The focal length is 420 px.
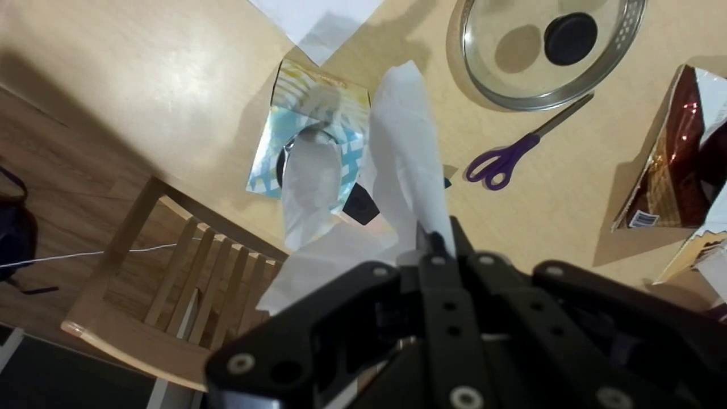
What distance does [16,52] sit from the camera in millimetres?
480

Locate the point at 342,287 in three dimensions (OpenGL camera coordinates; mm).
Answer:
(-7, -22, -113)

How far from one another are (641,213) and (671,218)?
1.62 inches

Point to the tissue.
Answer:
[406,136]

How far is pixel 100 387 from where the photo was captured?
6.863 feet

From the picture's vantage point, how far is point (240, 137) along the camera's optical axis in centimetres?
56.8

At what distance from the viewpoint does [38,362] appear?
6.678 feet

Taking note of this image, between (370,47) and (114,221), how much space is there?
1.52 meters

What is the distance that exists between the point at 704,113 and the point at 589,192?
0.591 feet

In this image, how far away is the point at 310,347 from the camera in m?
0.09

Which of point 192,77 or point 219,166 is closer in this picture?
point 192,77

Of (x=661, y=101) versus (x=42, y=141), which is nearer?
(x=661, y=101)

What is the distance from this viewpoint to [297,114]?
413 millimetres

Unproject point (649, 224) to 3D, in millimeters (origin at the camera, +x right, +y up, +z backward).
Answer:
(451, -30, -665)

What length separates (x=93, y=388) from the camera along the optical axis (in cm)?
207.5

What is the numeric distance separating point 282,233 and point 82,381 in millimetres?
2060

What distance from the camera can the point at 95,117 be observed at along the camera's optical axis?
537mm

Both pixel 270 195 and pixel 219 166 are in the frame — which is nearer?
pixel 270 195
